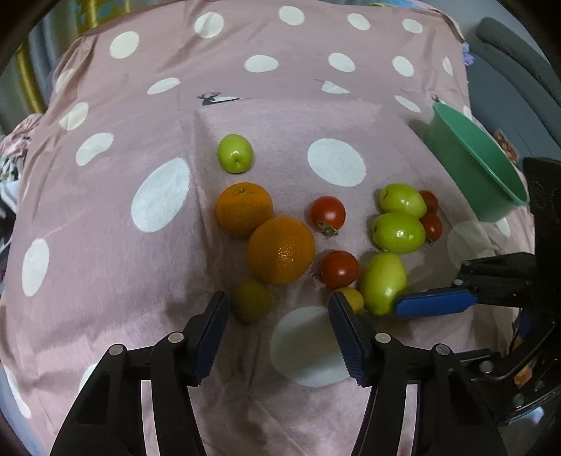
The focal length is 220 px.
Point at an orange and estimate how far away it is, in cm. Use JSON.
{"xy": [281, 247], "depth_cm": 13.0}
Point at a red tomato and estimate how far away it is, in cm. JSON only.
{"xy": [328, 214], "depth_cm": 16.5}
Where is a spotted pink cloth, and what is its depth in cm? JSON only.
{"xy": [121, 250], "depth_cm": 14.8}
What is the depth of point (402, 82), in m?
0.386
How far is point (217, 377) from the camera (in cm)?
9.9
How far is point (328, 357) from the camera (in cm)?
11.2
